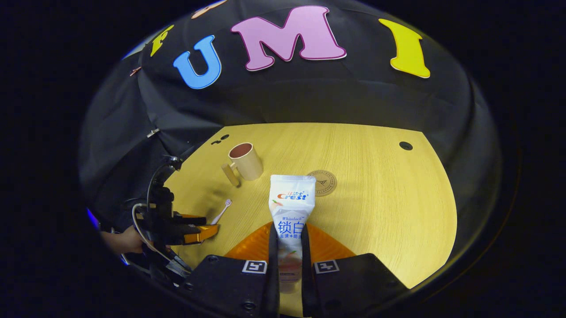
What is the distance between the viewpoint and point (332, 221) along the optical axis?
0.262m

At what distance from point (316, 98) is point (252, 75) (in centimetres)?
28.3

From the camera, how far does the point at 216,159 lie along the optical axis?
0.573 meters

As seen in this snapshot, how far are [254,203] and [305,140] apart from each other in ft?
1.071

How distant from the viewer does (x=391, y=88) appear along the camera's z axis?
1.090 ft

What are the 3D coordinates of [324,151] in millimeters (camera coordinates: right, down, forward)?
(134, -43, 451)

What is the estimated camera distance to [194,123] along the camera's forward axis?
2.547 feet

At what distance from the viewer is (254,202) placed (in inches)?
13.70

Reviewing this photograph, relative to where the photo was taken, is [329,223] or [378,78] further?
[378,78]

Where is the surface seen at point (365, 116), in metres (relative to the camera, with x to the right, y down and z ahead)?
(0.343, -0.221, 0.495)

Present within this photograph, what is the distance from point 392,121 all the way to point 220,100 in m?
0.825

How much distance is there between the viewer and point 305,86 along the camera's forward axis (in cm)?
46.9

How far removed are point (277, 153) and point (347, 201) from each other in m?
0.303

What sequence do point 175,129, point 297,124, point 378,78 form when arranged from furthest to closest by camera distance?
1. point 175,129
2. point 297,124
3. point 378,78

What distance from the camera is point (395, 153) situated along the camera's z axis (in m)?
0.374

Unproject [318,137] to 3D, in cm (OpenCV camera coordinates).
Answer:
(13.3, -11.3, 52.6)

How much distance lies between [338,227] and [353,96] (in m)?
0.499

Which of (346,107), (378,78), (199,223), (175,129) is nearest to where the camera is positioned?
(199,223)

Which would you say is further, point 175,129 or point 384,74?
point 175,129

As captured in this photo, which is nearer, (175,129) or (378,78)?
(378,78)

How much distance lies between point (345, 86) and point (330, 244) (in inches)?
21.30

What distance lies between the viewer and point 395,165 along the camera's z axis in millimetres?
337

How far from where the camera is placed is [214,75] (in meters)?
0.474
